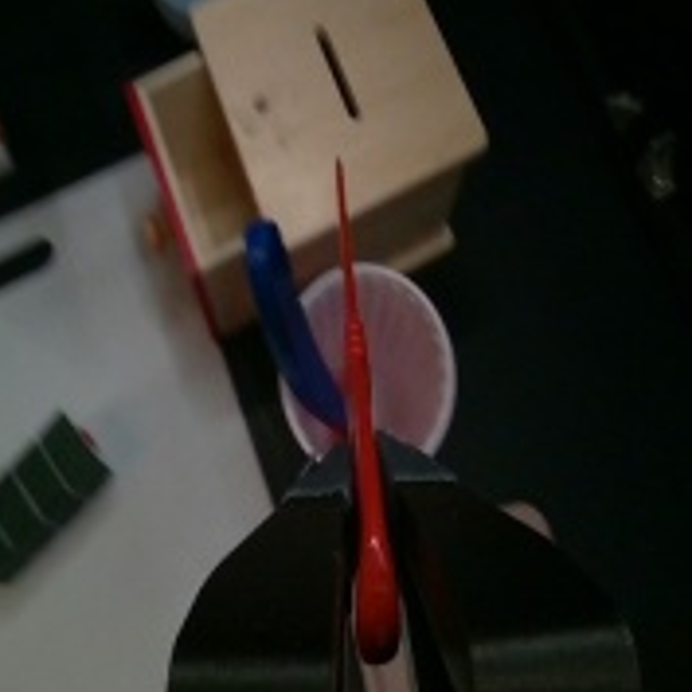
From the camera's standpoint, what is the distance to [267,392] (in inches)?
17.60

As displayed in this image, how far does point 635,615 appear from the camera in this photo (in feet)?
1.302

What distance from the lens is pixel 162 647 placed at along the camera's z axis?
0.397 m

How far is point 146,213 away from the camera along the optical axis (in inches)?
19.64
